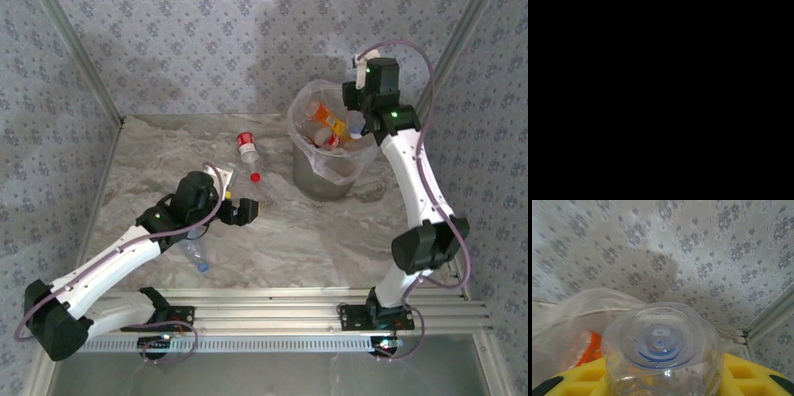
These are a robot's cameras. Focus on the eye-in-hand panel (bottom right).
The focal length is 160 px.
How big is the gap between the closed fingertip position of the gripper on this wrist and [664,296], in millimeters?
386

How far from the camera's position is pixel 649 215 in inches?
11.99

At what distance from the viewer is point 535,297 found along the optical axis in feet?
1.69

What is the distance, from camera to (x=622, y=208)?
0.30 meters

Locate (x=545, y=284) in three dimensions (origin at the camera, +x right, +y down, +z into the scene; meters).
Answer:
(-0.348, -0.040, 0.465)

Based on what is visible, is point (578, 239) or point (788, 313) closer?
point (578, 239)

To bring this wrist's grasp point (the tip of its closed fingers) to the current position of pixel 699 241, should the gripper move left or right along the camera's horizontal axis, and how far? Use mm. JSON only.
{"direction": "right", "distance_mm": 76}

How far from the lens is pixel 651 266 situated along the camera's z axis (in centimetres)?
39.7

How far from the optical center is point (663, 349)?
76 millimetres

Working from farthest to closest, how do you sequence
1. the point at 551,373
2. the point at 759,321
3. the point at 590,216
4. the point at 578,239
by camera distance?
the point at 759,321
the point at 578,239
the point at 590,216
the point at 551,373

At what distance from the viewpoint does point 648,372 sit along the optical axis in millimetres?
62

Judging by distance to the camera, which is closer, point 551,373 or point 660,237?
point 551,373

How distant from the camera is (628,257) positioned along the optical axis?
379 millimetres

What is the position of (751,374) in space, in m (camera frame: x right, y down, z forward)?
(0.036, 0.032, 0.065)

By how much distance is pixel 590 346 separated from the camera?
19.6cm

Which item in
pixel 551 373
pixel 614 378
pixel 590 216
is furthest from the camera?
pixel 590 216

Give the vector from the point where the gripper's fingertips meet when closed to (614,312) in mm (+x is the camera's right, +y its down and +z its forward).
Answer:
(-70, -15, 130)

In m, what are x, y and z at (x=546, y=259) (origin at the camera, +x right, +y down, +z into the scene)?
(-0.293, -0.096, 0.395)

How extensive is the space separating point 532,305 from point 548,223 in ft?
1.05

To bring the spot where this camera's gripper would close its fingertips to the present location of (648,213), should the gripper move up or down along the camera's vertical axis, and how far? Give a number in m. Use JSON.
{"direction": "up", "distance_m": 0.197}

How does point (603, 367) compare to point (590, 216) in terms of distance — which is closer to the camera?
point (603, 367)

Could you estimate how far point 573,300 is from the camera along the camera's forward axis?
21.2 cm

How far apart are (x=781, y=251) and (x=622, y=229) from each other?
0.35m

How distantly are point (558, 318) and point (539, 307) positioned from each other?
419 millimetres

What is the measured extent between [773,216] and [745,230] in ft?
0.16

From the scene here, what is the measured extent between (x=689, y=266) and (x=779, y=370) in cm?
40.7

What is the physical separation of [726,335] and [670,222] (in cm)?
42.1
